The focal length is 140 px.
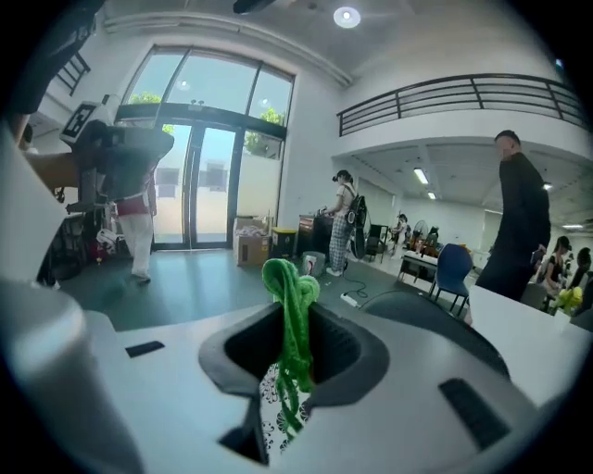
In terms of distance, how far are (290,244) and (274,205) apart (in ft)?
3.12

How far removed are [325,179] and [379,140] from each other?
4.497 ft

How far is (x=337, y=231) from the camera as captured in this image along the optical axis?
74.20 inches

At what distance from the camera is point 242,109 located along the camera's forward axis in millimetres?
2068

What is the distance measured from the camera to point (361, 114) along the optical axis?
2306mm

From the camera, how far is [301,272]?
2.01 metres

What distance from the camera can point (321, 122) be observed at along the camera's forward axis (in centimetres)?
261.7

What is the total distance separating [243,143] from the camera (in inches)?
88.68

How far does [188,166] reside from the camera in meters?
1.88

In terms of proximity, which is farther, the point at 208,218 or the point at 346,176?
the point at 208,218

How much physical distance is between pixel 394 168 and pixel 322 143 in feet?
7.22

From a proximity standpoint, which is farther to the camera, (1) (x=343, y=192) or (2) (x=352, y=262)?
(2) (x=352, y=262)

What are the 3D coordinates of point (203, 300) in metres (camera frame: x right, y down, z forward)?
(-0.884, 0.618, 1.115)

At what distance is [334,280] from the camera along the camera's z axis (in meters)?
1.84

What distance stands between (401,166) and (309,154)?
2.51m

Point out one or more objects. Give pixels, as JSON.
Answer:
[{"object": "glass doors", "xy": [208, 184]}]

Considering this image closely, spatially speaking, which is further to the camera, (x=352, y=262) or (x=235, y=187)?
(x=352, y=262)

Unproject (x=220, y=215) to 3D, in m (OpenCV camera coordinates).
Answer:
(-1.405, -0.376, 2.372)
